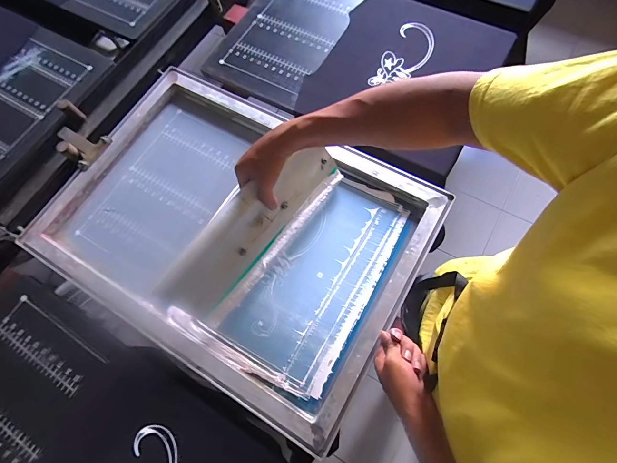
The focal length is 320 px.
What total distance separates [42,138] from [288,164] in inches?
22.49

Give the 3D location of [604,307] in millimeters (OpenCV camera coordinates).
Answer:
(187, 48, 196)

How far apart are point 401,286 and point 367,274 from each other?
6.0cm

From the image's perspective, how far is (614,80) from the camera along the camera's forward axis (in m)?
0.216

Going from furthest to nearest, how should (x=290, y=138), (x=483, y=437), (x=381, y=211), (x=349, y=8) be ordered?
(x=349, y=8) → (x=381, y=211) → (x=290, y=138) → (x=483, y=437)

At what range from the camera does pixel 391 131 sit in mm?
405

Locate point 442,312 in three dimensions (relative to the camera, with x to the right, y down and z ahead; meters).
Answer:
(0.183, 0.111, 0.432)

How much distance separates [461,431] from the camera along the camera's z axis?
314mm

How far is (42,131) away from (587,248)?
93.2cm

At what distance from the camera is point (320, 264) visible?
56.9cm

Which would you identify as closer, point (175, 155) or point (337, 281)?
point (337, 281)

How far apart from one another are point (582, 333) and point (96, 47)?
1.039 m

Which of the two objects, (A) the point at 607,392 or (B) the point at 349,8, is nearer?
(A) the point at 607,392

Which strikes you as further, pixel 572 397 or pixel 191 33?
pixel 191 33

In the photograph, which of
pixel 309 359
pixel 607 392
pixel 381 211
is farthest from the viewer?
pixel 381 211

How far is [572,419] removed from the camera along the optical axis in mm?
206

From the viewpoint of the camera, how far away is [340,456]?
112.7 centimetres

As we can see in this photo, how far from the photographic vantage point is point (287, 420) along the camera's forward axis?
0.469 meters

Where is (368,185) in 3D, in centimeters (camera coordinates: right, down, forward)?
(11.5, -8.6, 60.4)

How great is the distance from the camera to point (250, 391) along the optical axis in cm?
48.8

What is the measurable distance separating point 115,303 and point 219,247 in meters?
0.223

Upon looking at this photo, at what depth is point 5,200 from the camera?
684 millimetres

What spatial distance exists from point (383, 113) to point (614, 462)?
355 mm
